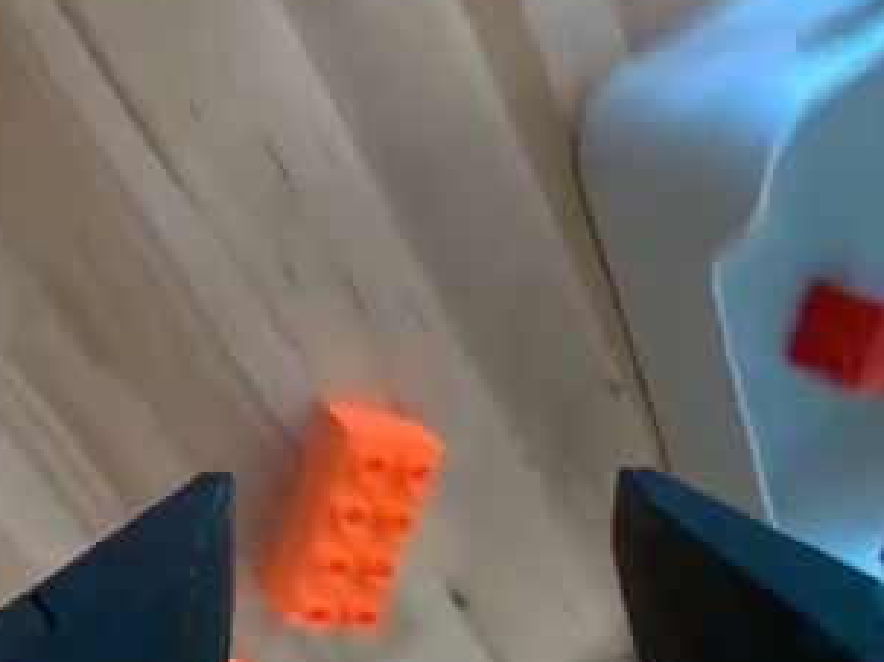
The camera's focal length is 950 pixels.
1. In the real world, how wide is the small orange block located at (334, 564)? Tell me briefly.
roughly 35 mm
2. How far back from the lens is the red block located at (850, 342)? Tell me briefly.
About 339 mm from the camera.
3. If you measured the small orange block located at (334, 564) with a tape, what would you get along its longest side? Tell me briefly.
It's 65 mm long.
4. Let me know the depth of the small orange block located at (334, 564). Tell me briefly.
Depth: 272 mm.
